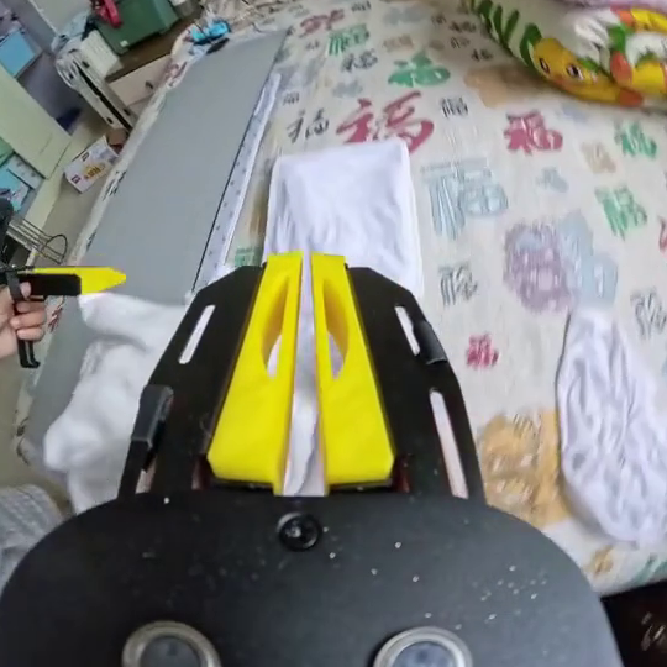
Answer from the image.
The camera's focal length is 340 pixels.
how much farther the spot at pixel [147, 3] is than the spot at pixel [345, 390] ... 891 millimeters
the spot at pixel [406, 48] compared to the spot at pixel [524, 484], nearer ... the spot at pixel [524, 484]
the spot at pixel [227, 377] vs the spot at pixel [560, 211] farther ... the spot at pixel [560, 211]
the spot at pixel [30, 452] depth ... 584 millimeters
range the spot at pixel [524, 484] to the spot at pixel [345, 390] ... 412 millimeters
distance from the spot at pixel [560, 211] to the spot at pixel [147, 3] ... 1880 millimeters
the spot at pixel [406, 48] to the spot at pixel [30, 452] dist ... 1336 millimeters
